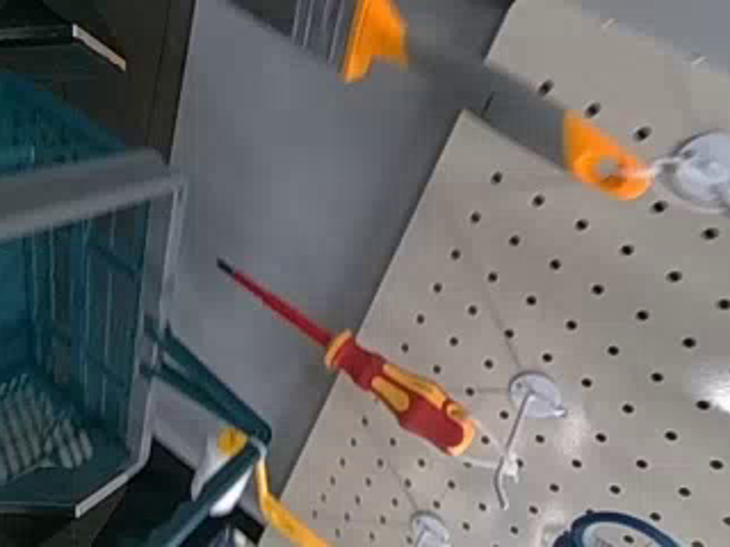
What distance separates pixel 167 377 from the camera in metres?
0.373

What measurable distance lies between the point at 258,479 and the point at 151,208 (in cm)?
22.0

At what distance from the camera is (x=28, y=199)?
9.00 inches

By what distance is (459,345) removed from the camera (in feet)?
1.159

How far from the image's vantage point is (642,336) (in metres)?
0.292

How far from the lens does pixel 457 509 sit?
402 millimetres

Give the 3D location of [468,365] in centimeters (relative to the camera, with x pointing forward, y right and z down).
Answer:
(35.5, 7.5, 6.7)

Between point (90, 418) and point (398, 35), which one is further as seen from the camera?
point (90, 418)

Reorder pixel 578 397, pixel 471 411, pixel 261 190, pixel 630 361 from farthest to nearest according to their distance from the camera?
pixel 261 190, pixel 471 411, pixel 578 397, pixel 630 361

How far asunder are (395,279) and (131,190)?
0.183 meters

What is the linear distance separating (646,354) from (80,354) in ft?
1.417

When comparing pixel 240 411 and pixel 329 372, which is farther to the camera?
pixel 329 372

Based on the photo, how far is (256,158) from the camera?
43.1 centimetres

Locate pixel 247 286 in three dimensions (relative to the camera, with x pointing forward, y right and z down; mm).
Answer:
(330, -78, 8)

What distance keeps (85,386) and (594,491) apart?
0.423 metres

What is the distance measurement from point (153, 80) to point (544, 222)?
13.75 inches

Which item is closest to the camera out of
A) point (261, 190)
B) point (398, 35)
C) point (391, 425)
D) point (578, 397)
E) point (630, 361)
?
point (398, 35)

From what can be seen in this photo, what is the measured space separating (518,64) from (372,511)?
388mm

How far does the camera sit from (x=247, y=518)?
1.931 ft

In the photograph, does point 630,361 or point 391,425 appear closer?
point 630,361

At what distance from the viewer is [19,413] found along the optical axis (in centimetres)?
45.6

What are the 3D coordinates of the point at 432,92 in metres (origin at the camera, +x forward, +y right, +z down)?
(0.338, 0.046, -0.124)

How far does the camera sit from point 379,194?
383 millimetres
